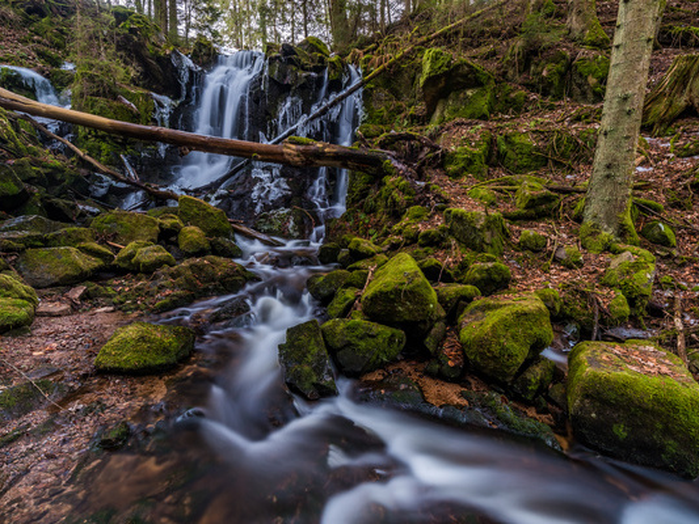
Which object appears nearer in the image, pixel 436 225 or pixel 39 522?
pixel 39 522

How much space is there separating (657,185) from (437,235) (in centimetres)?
415

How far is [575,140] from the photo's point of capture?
22.0 ft

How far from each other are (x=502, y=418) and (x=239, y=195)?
10.7m

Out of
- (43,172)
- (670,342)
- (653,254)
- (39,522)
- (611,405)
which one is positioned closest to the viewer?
(39,522)

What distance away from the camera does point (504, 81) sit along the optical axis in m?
8.80

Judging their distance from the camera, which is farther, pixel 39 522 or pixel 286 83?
pixel 286 83

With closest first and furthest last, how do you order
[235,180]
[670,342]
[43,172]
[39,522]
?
[39,522], [670,342], [43,172], [235,180]

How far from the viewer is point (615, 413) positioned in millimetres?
2578

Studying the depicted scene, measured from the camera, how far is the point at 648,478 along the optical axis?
2.50 metres

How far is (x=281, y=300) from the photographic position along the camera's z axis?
6.04 m

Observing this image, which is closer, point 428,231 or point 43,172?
point 428,231

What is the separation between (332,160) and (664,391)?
21.7 ft

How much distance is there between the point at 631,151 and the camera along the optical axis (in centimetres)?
432

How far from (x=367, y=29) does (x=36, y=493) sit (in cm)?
2056

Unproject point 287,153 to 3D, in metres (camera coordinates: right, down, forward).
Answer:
(-1.38, -2.45, 7.25)

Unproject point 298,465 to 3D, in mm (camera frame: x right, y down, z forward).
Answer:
(-467, 1886, 2952)

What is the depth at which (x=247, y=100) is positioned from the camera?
575 inches

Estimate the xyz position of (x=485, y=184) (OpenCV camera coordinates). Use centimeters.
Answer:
(287, -163, 656)

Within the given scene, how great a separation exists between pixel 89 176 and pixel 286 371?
10.1 m

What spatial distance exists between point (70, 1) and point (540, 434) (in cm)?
2393

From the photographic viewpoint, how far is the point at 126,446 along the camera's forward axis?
2.76 meters

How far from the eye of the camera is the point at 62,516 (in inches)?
84.1
